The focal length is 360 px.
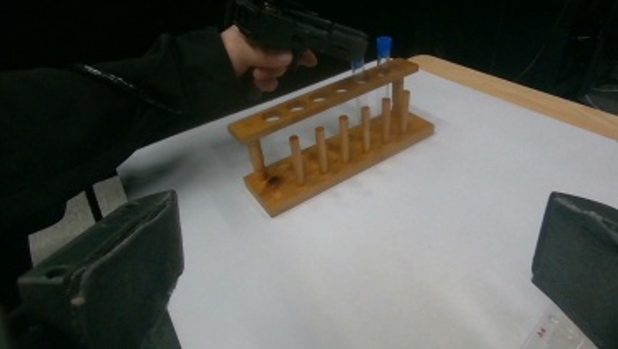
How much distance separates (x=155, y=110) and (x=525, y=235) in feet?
1.28

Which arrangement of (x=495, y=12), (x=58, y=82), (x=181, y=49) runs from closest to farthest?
1. (x=58, y=82)
2. (x=181, y=49)
3. (x=495, y=12)

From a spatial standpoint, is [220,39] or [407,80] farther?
[407,80]

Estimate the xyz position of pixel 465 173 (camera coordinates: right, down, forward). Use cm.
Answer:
(17.5, -0.1, 39.7)

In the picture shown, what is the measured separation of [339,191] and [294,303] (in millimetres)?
143

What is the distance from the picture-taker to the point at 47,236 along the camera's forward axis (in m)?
1.40

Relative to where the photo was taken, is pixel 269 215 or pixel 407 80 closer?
pixel 269 215

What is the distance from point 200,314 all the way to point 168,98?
0.23m

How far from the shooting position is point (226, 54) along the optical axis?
0.40m

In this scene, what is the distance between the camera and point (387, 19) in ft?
4.61

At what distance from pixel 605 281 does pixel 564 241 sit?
1.1cm

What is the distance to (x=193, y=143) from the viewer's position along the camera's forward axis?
0.52 m

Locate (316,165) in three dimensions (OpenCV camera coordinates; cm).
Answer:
(0.9, -1.0, 41.8)

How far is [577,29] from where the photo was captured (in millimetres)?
1374

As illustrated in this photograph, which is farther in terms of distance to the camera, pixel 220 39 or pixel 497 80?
pixel 497 80

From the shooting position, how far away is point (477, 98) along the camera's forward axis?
52.5cm

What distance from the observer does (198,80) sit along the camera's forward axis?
39.5 centimetres

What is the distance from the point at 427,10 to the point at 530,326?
1.51 metres

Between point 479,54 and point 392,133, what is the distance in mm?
1385

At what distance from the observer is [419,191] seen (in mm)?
382

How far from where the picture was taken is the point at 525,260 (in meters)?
0.30

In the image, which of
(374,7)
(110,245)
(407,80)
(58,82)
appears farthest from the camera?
(374,7)

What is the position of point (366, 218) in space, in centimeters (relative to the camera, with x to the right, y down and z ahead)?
(5.8, 4.4, 36.1)
